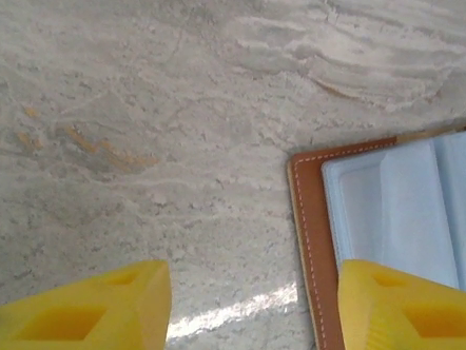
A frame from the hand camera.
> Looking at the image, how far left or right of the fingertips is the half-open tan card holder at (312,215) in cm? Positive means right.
2.4
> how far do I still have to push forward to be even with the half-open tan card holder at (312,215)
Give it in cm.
6.8
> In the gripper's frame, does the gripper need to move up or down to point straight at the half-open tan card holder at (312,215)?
down
